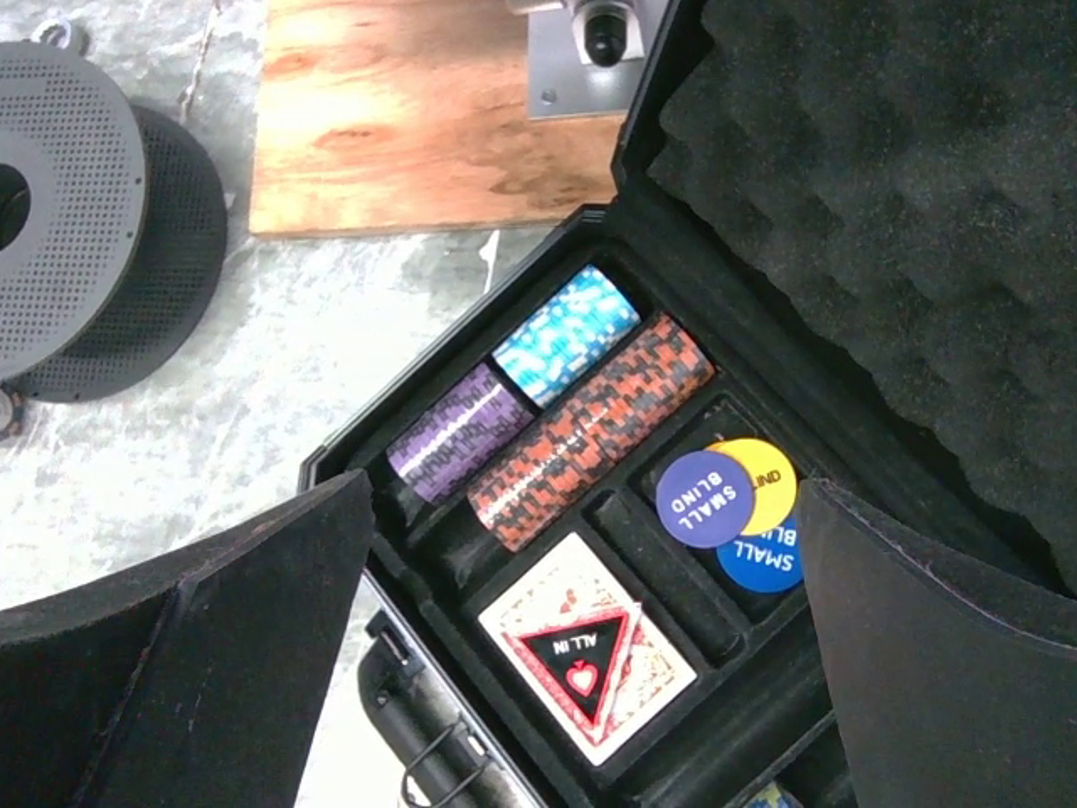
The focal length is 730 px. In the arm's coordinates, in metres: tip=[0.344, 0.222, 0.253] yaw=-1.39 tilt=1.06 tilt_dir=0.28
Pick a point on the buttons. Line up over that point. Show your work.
Buttons: pixel (709, 497)
Going straight down, the gripper lands at: (678, 516)
Gap right in the picture ≈ 0.015 m
Gap up in the picture ≈ 0.009 m
Picture right, in the arm's axes = (cos(yaw), sin(yaw)) = (cos(-1.39), sin(-1.39)) = (0.180, -0.984)
Picture up, in the arm's axes = (-sin(yaw), cos(yaw)) = (0.984, 0.180)
Move = gap right × picture right + gap up × picture up = 0.015 × (0.180, -0.984) + 0.009 × (0.984, 0.180) = (0.012, -0.013) m
New position = tip + move = (0.344, 0.222) + (0.012, -0.013) = (0.356, 0.209) m
Length of the move = √(0.012² + (-0.013)²) = 0.018 m
Lined up before the move (within 0.02 m)? 0.018 < 0.02, so yes
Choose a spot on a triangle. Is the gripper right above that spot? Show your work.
Triangle: pixel (586, 650)
Going straight down, the gripper lands at: (678, 516)
Gap right in the picture ≈ -0.044 m
Gap up in the picture ≈ -0.063 m
Picture right, in the arm's axes = (cos(yaw), sin(yaw)) = (cos(-1.39), sin(-1.39)) = (0.180, -0.984)
Picture up, in the arm's axes = (-sin(yaw), cos(yaw)) = (0.984, 0.180)
Move = gap right × picture right + gap up × picture up = -0.044 × (0.180, -0.984) + (-0.063) × (0.984, 0.180) = (-0.070, 0.032) m
New position = tip + move = (0.344, 0.222) + (-0.070, 0.032) = (0.274, 0.254) m
Length of the move = √((-0.070)² + 0.032²) = 0.077 m
Lined up (within 0.02 m)? 0.077 ≥ 0.02, so no
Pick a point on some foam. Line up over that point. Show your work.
Foam: pixel (1025, 219)
Going straight down, the gripper lands at: (678, 516)
Gap right in the picture ≈ 0.129 m
Gap up in the picture ≈ 0.094 m
Picture right, in the arm's axes = (cos(yaw), sin(yaw)) = (cos(-1.39), sin(-1.39)) = (0.180, -0.984)
Picture up, in the arm's axes = (-sin(yaw), cos(yaw)) = (0.984, 0.180)
Move = gap right × picture right + gap up × picture up = 0.129 × (0.180, -0.984) + 0.094 × (0.984, 0.180) = (0.116, -0.110) m
New position = tip + move = (0.344, 0.222) + (0.116, -0.110) = (0.460, 0.112) m
Length of the move = √(0.116² + (-0.110)²) = 0.160 m
Lined up before the move (within 0.02 m)? 0.160 ≥ 0.02, so no
